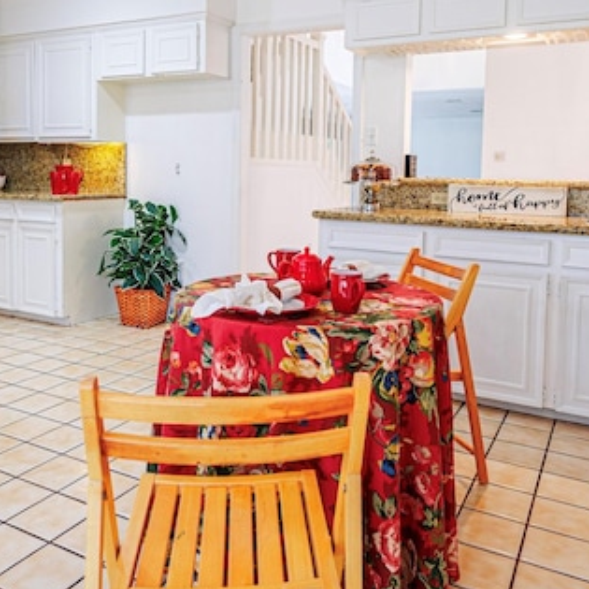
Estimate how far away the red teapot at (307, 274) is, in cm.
189.6
